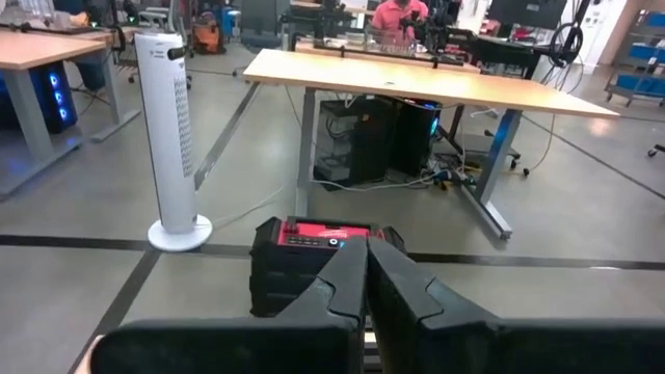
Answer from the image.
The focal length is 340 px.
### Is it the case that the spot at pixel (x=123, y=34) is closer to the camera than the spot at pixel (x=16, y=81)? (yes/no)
No.

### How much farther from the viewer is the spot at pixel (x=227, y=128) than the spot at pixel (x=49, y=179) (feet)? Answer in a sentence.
I'd say 3 ft.

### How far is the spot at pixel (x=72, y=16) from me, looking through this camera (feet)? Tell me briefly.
7 ft or so.

